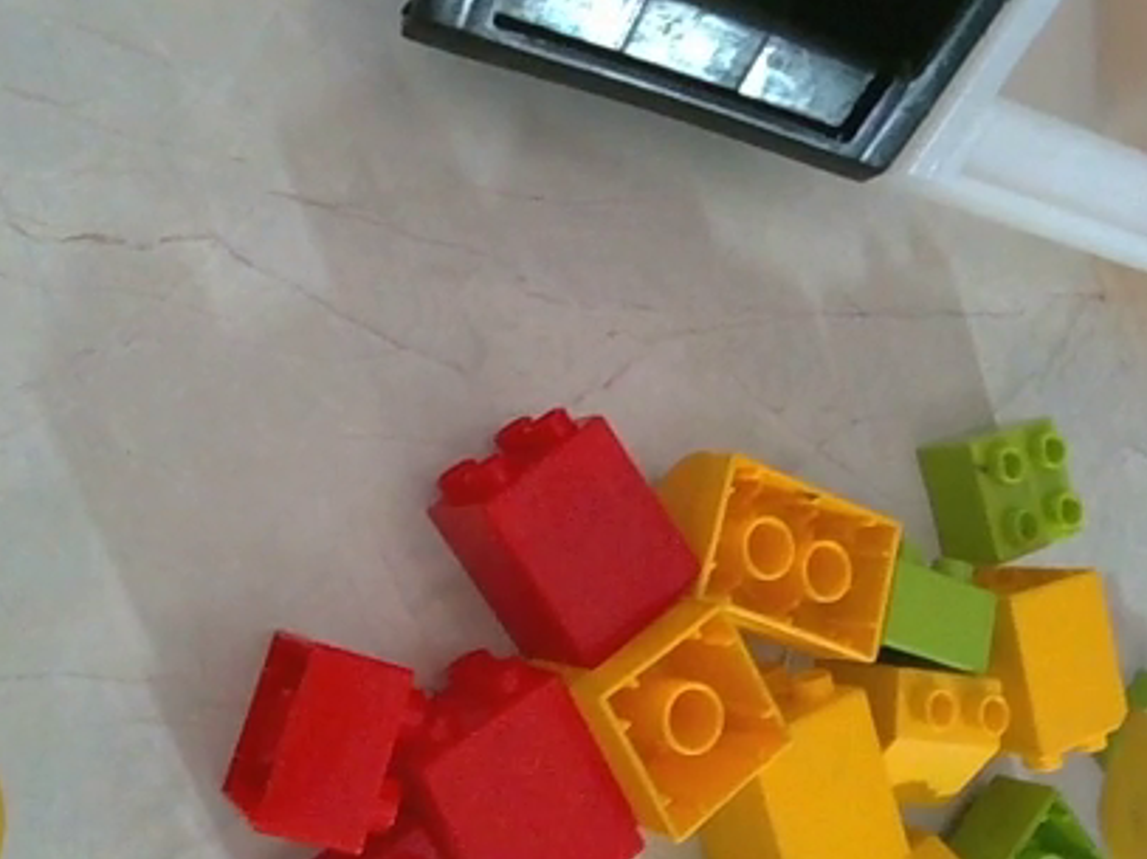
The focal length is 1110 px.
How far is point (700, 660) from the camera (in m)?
0.211
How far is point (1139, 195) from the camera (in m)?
0.286
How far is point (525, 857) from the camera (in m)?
0.197
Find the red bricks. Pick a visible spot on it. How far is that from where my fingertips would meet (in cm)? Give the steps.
Where the fingertips would meet: at (548, 774), depth ≈ 9.3 cm
Red bricks: at (500, 761), depth ≈ 19.7 cm
Ahead = object depth - fingertip depth = 19.7 - 9.3 = 10.4 cm
Right of the fingertips ≈ -0.8 cm
Down from the fingertips ≈ 3.8 cm
Straight-line distance = √(ahead² + right² + down²) = √(10.4² + (-0.8)² + 3.8²) = 11.1 cm
